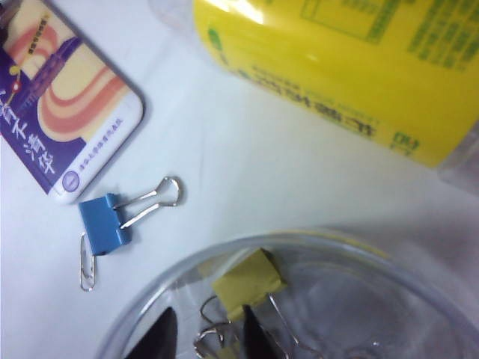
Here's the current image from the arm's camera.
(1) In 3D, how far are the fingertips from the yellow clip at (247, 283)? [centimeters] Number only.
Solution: 3.4
